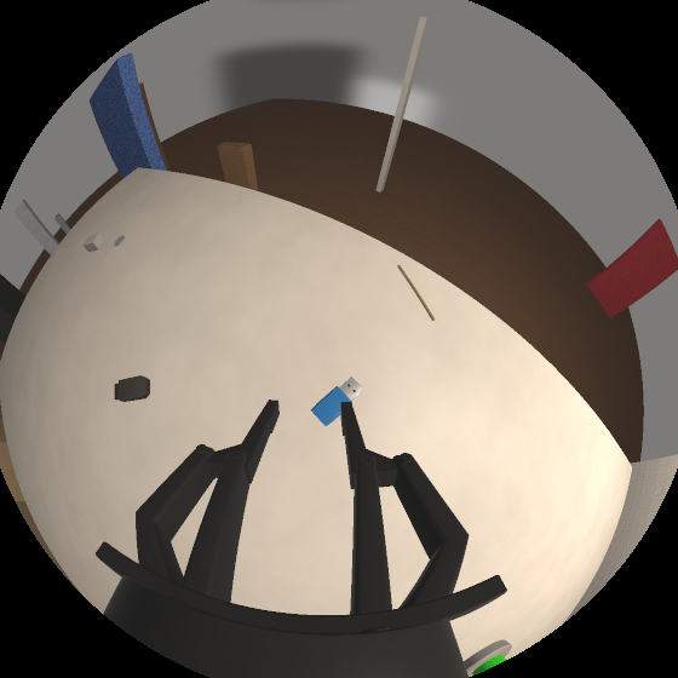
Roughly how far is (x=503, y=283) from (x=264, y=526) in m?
1.52

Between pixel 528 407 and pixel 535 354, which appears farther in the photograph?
pixel 535 354

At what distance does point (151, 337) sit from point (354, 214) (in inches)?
49.34

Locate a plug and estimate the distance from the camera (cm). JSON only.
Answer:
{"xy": [333, 401], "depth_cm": 14.5}

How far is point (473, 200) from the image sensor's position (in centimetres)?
146.4

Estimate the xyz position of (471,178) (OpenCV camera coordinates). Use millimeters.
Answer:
(1415, -1713, 1685)

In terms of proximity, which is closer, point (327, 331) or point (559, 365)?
point (327, 331)

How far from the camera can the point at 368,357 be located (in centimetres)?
16.6

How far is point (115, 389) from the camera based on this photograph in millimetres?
125

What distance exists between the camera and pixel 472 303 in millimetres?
197

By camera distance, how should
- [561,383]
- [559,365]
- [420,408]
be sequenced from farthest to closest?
[559,365], [561,383], [420,408]

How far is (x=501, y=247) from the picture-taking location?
4.100 feet

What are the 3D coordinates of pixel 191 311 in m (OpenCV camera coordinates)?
(-0.127, -0.024, 0.166)

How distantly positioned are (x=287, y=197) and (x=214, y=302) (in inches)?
52.16

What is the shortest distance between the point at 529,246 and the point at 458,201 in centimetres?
76.9

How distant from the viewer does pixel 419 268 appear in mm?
205

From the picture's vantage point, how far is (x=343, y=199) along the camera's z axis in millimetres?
1210

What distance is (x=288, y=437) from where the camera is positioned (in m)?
0.14
